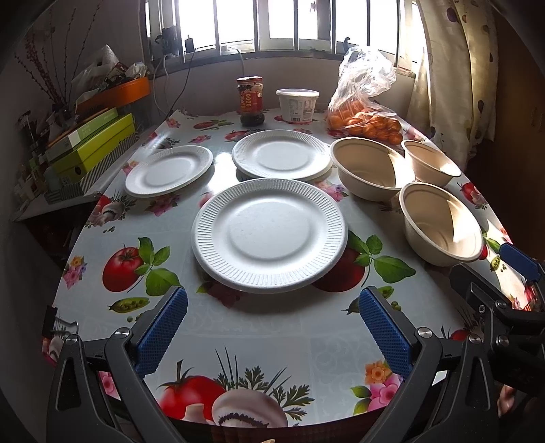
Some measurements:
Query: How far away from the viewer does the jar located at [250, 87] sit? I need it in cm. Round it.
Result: That's 43 cm.
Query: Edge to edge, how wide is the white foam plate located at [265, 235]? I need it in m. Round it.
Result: roughly 0.17 m
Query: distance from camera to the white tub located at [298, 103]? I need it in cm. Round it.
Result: I'd estimate 47 cm.
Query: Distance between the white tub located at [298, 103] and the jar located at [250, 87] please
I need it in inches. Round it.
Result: It comes to 5 in.
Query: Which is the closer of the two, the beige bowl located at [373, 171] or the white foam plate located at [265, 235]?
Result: The white foam plate is in front.
